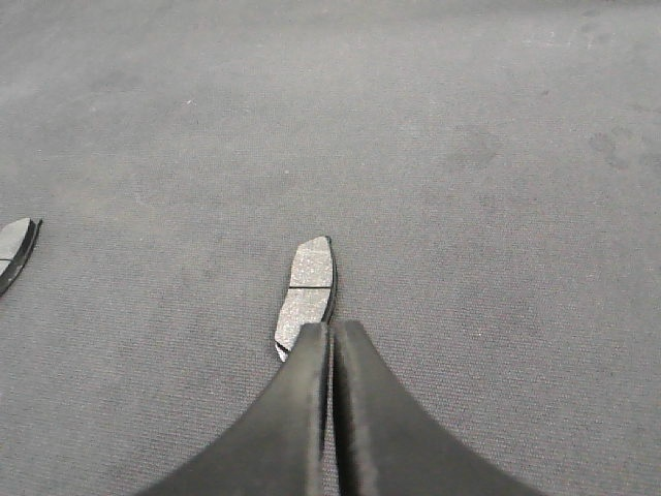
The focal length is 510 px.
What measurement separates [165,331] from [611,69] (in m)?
0.463

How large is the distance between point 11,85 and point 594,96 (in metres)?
0.693

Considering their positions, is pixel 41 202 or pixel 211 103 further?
pixel 211 103

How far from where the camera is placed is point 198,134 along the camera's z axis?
20.95 inches

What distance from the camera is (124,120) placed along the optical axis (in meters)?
0.573

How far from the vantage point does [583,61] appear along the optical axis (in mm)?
502

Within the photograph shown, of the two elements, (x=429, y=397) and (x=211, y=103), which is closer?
(x=429, y=397)

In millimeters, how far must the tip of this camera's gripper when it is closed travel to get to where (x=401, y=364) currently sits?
224

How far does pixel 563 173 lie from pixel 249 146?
11.27 inches

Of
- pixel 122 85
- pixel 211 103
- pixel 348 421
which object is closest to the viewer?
pixel 348 421

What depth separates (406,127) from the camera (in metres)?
0.483

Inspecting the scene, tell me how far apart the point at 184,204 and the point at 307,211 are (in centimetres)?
11.9

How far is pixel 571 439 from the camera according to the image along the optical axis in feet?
0.939

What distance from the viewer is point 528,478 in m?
0.278

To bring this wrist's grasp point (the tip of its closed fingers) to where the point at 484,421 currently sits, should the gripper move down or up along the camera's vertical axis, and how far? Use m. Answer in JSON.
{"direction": "down", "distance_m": 0.082}

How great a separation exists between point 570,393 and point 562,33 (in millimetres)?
399

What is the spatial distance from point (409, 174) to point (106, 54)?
0.477 metres

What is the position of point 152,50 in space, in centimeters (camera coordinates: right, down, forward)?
(-23.3, -23.6, 66.9)

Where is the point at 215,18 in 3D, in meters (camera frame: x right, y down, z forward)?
(-0.158, -0.291, 0.700)

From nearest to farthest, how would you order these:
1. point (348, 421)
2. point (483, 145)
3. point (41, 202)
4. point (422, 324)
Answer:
1. point (348, 421)
2. point (422, 324)
3. point (483, 145)
4. point (41, 202)

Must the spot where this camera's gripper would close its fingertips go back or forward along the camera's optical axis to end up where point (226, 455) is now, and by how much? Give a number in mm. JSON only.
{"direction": "back", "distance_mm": 54}

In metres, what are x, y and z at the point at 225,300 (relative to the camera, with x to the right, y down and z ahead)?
(-0.081, 0.053, 0.390)

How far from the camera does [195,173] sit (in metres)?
0.494

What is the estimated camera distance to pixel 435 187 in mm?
425

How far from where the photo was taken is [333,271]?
374mm

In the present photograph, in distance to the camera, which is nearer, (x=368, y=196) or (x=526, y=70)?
(x=368, y=196)

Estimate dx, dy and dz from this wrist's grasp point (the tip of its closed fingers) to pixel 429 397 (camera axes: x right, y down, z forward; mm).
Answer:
(60, 73, 195)
